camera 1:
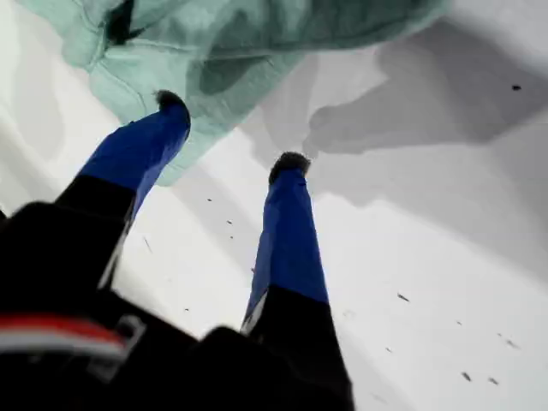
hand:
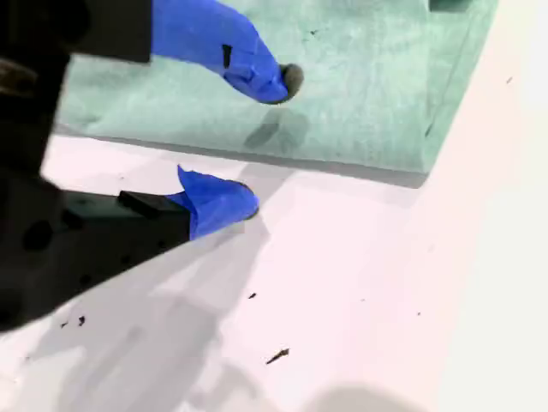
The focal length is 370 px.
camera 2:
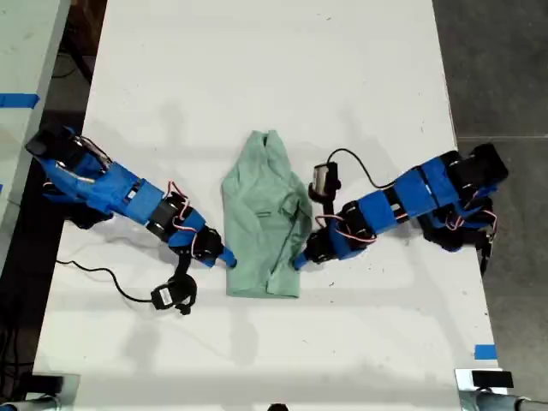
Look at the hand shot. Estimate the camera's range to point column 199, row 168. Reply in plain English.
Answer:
It's 175mm away.
